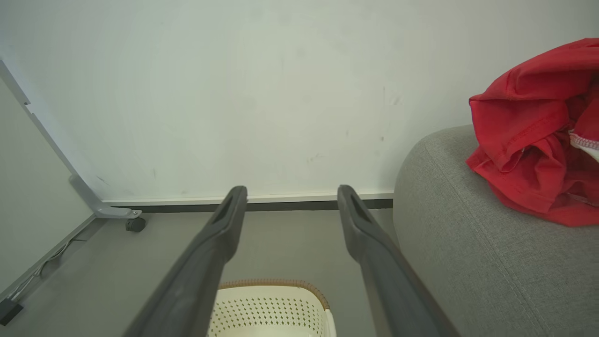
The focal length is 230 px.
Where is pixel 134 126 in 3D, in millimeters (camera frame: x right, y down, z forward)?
(-512, -187, 683)

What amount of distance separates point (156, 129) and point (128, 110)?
0.091m

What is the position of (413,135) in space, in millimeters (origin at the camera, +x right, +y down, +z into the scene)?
(292, -133, 577)

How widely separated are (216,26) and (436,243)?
0.614 meters

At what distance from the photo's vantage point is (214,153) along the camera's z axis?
700 mm

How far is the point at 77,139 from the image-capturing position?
74.5 centimetres

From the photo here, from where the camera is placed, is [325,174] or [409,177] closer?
[409,177]

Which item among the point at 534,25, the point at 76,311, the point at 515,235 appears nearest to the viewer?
the point at 515,235

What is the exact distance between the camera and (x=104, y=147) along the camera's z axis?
74.7cm

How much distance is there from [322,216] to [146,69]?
64.9cm

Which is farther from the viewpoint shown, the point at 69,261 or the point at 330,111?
the point at 69,261

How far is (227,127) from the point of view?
2.110ft

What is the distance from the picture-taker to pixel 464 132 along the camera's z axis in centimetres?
39.3

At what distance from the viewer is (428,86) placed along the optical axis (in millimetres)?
508

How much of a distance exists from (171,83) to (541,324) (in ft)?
2.588

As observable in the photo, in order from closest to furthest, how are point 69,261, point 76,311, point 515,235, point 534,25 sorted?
1. point 515,235
2. point 534,25
3. point 76,311
4. point 69,261

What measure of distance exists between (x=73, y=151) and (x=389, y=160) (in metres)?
1.061

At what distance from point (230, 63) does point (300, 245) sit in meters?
0.521

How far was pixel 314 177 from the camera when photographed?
697mm

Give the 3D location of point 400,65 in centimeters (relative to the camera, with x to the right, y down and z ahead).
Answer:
(22.1, -26.7, 49.3)

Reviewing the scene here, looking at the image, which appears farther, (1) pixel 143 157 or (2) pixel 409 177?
(1) pixel 143 157

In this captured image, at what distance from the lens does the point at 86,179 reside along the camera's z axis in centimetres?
82.4

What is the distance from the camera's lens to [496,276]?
0.729 ft
